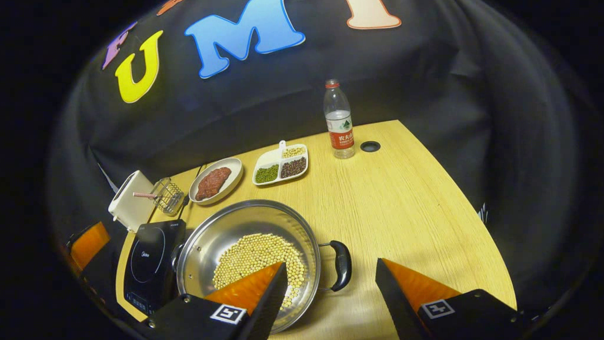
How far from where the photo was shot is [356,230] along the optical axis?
0.302 m

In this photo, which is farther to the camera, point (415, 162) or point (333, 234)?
point (415, 162)

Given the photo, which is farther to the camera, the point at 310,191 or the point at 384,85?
the point at 384,85

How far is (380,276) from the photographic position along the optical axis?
11.6cm

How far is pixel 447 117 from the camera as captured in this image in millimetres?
487

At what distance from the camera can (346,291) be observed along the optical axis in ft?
0.706

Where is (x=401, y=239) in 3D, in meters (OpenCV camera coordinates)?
(0.161, 0.127, 0.255)

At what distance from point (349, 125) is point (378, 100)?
207 mm

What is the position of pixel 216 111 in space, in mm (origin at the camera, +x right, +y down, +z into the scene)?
(-291, -225, 561)

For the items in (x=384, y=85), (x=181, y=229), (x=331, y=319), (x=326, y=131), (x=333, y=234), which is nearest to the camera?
(x=331, y=319)

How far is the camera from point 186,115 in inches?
21.80

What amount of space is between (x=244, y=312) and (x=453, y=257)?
29.8 centimetres

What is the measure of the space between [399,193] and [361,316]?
266mm

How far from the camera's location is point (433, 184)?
0.322 meters

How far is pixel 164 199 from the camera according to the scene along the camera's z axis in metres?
0.502

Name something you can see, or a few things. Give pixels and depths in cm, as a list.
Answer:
- table (419,205): 29.6 cm

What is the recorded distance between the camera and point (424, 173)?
1.165 ft

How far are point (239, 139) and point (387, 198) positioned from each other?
1.757 ft
